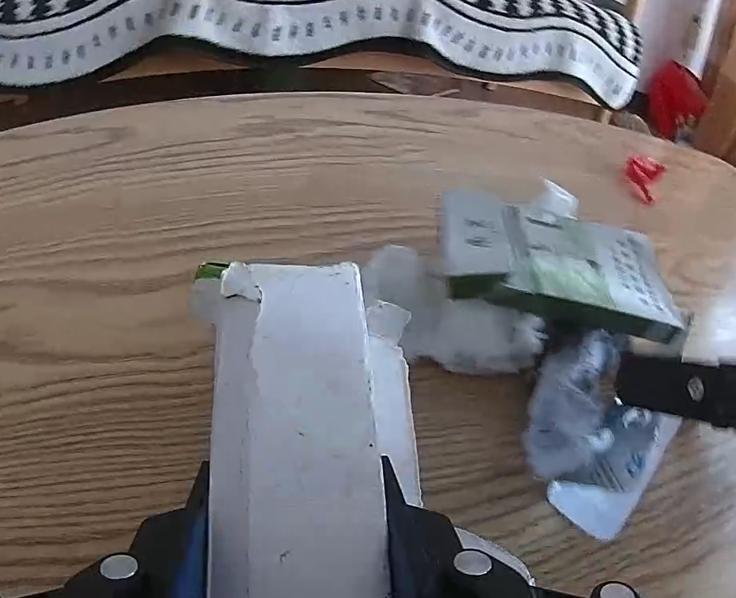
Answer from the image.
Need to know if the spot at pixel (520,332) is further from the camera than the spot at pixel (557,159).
nope
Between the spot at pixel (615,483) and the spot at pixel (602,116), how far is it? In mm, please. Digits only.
1271
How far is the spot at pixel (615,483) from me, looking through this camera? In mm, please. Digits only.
147
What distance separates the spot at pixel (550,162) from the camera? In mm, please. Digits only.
334
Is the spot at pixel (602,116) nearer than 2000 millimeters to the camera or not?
yep
